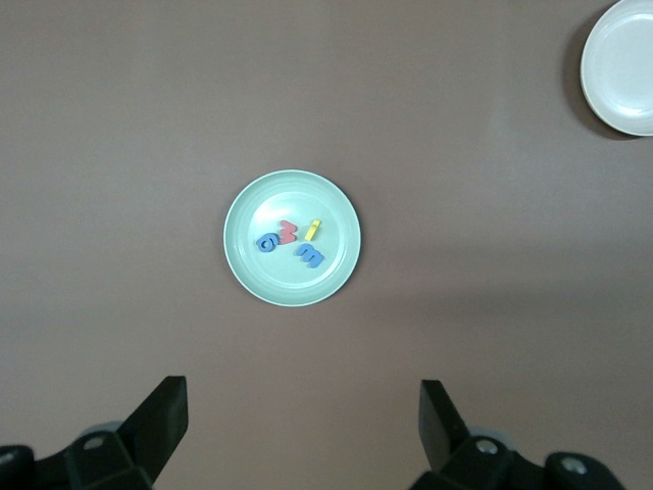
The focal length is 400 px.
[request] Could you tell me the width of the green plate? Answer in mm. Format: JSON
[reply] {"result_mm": 200}
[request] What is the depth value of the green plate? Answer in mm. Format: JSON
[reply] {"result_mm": 599}
